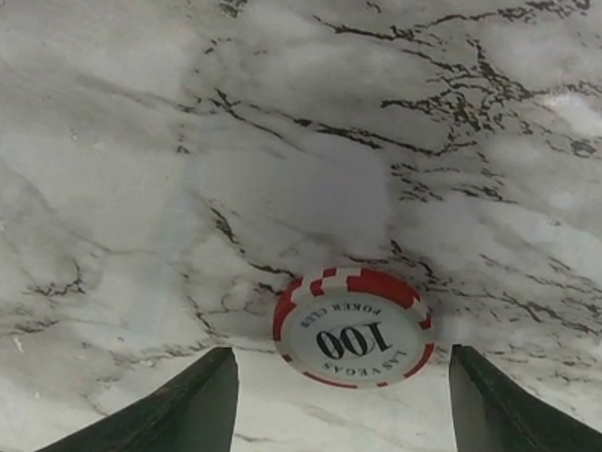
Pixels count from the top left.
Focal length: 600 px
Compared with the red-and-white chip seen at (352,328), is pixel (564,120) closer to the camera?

Yes

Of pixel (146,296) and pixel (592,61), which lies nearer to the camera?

Pixel (592,61)

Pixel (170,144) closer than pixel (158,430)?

No

